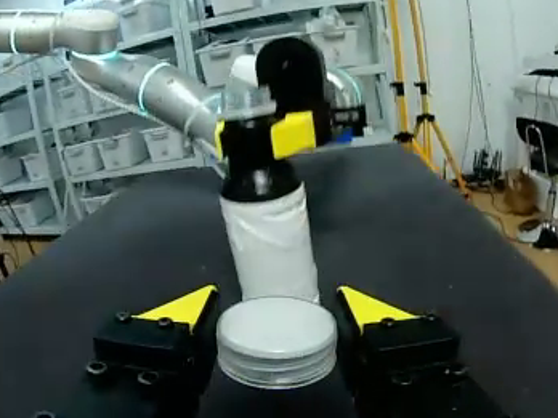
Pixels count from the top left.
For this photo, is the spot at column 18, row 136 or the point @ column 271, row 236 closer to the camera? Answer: The point @ column 271, row 236
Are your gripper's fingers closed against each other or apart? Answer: They are apart, with a round white object between them.
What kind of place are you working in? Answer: It looks like a lab or workshop, with a dark-topped table and metal shelves of bins behind it.
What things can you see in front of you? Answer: I can see a round white lid-like object, a white cylinder with a black top, black and yellow gripper parts, a silver robot arm, shelves of bins and a yellow tripod.
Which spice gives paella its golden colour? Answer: Saffron
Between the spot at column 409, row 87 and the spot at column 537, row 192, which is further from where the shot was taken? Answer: The spot at column 409, row 87
